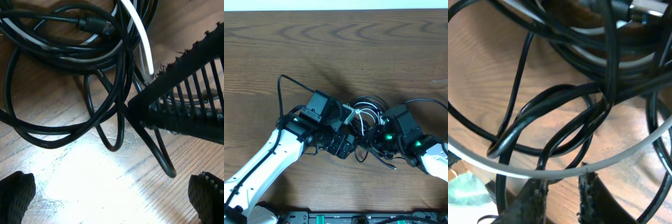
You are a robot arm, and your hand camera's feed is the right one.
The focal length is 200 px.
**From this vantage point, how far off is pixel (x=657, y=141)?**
Around 9.5 cm.

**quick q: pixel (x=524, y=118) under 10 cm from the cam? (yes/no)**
Yes.

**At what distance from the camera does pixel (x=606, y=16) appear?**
Around 7.1 cm.

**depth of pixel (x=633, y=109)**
Around 11.3 cm.

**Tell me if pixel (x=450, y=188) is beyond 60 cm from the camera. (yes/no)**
Yes.

